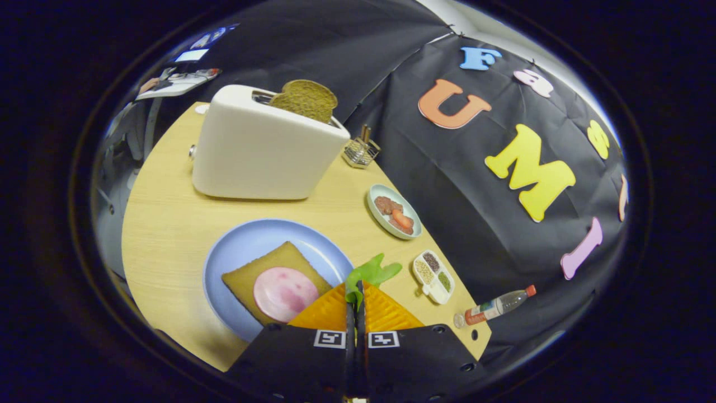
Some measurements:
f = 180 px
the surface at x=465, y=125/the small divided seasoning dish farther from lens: The surface at x=465, y=125.
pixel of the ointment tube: Not visible.
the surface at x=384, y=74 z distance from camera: 0.741 m.
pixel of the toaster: x=263, y=148
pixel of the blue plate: x=245, y=245
